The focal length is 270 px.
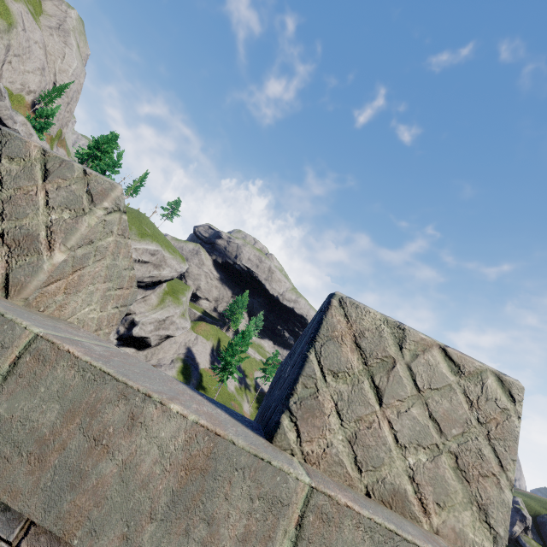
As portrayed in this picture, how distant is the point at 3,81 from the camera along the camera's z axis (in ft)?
152

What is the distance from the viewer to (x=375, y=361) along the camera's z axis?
1.67 m

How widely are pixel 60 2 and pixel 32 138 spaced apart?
66.2 m

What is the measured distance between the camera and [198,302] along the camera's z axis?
251ft

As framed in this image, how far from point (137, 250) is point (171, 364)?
23.2 m

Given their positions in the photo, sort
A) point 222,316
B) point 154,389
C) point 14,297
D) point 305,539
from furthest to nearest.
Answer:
point 222,316
point 14,297
point 154,389
point 305,539

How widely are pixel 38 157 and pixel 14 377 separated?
5.24 feet

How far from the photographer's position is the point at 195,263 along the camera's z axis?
7444cm

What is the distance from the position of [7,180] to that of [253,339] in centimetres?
7574

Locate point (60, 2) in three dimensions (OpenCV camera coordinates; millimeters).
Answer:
(-53360, -67903, 68438)

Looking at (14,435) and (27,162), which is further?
(27,162)

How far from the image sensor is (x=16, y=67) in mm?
48625

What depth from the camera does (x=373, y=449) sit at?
1.50 meters

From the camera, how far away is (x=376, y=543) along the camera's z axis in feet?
3.51

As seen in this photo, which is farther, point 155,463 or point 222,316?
point 222,316

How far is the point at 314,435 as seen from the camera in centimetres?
150

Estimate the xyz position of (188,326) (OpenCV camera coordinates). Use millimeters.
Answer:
(-15955, 10022, 51312)

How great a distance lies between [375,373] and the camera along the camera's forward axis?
165 centimetres

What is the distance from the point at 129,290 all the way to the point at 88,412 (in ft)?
5.57

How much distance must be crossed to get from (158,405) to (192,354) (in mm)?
57469

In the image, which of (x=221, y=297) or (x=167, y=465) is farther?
(x=221, y=297)

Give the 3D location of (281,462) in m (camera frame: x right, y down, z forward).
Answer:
(0.04, 0.83, 1.20)

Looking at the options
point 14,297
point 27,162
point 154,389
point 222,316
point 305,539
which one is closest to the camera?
point 305,539
